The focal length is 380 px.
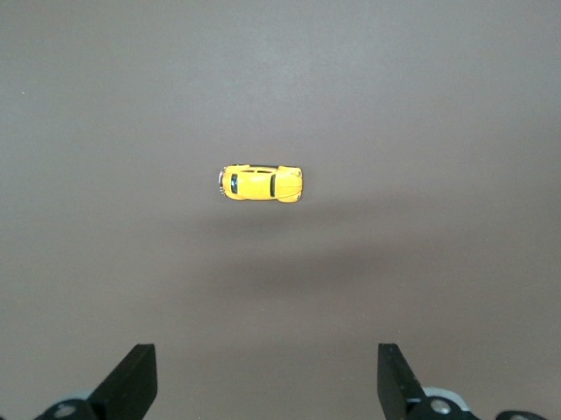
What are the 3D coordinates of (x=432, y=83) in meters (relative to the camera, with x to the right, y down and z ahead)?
(0.194, -0.162, 0.473)

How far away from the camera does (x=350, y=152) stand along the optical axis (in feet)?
1.632

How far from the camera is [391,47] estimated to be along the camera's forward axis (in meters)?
0.465

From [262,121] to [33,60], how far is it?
11.91 inches

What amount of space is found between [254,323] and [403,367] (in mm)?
454

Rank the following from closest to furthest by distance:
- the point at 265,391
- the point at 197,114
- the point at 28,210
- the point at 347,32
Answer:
1. the point at 347,32
2. the point at 197,114
3. the point at 28,210
4. the point at 265,391

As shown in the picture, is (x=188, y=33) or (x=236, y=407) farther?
(x=236, y=407)

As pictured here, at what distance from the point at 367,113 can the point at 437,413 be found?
0.431 m

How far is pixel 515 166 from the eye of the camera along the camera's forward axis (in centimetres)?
49.2

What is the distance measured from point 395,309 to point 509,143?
0.909 feet

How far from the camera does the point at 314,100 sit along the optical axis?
48.4cm

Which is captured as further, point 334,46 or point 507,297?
point 507,297

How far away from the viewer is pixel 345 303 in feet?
1.790

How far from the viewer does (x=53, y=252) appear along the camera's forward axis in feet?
1.790

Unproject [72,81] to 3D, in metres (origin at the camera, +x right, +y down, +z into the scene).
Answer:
(-0.269, -0.166, 0.491)

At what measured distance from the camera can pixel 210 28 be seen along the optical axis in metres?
0.470

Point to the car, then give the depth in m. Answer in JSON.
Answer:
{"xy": [261, 182], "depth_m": 0.478}

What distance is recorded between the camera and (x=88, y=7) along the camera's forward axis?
0.470 meters
